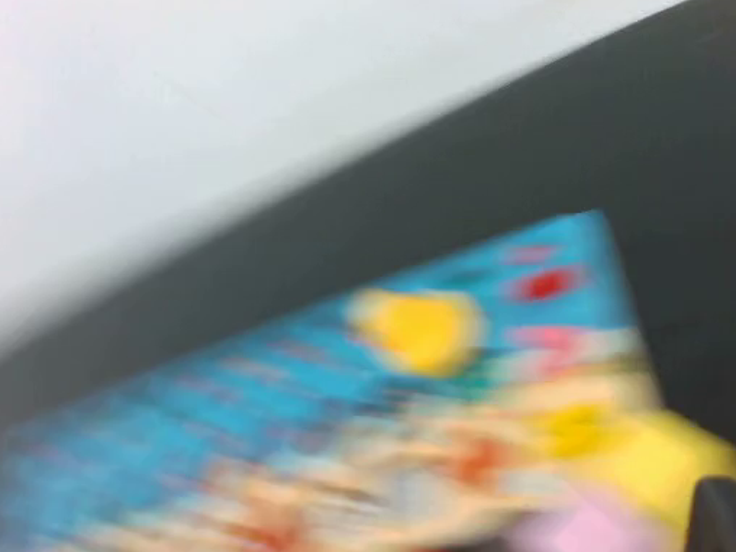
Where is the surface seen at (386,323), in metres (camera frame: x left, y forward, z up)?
(-0.010, 0.485, -0.027)

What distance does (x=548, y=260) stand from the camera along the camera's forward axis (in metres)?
0.45

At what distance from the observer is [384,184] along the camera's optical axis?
1.941 feet

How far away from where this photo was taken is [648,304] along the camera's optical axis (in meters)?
0.40

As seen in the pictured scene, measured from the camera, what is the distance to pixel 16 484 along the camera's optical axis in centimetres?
56.8

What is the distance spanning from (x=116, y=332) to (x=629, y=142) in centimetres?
37.8

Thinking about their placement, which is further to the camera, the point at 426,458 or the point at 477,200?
the point at 477,200

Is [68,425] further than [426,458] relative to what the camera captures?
Yes

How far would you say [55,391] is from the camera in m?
0.62

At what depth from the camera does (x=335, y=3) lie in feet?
1.94

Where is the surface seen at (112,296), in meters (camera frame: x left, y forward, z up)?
(0.196, 0.680, -0.016)

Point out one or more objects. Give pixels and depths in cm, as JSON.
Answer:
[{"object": "yellow cube", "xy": [652, 470], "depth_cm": 30.0}]

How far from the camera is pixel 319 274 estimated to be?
55.8cm

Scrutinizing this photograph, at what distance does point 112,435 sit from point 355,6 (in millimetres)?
320

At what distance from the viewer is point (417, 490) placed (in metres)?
0.39

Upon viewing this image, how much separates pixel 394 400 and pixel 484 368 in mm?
50

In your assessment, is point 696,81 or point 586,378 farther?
point 696,81

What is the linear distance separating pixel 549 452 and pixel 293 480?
0.14 metres
